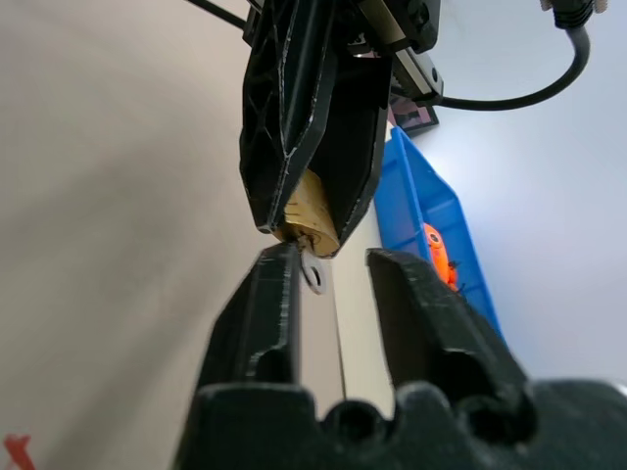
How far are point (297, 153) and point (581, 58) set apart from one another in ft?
0.460

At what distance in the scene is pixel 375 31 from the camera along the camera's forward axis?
120 mm

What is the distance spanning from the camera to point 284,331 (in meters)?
0.067

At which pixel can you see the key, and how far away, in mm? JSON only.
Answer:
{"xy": [313, 274], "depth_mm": 112}

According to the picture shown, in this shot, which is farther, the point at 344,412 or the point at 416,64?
the point at 416,64

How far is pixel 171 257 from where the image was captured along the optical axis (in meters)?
0.212

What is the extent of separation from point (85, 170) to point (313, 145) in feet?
0.469

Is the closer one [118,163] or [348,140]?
[348,140]

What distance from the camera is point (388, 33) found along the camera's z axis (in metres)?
0.119

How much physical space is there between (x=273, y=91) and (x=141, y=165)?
0.487 feet

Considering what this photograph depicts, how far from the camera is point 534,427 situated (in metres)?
0.052

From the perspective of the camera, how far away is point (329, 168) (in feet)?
0.445

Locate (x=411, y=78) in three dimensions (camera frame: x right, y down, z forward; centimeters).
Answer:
(3.8, -5.7, 14.1)

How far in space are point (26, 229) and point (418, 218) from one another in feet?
1.259

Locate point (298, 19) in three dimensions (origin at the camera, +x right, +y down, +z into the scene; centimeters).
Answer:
(-0.3, -5.8, 10.3)

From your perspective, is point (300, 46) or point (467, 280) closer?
point (300, 46)

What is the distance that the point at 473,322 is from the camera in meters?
0.069

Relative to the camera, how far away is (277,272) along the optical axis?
0.079 metres
